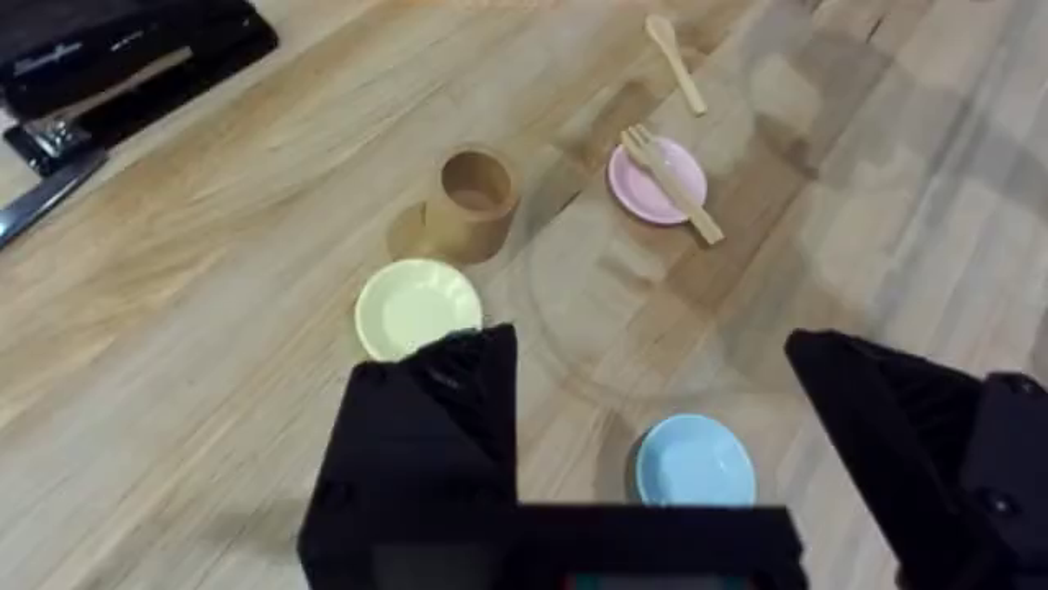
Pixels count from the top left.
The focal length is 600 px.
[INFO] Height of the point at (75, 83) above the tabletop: 51 millimeters
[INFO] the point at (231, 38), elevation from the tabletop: 22 millimeters
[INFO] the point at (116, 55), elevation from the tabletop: 53 millimeters
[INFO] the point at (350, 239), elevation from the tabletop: 0 millimeters
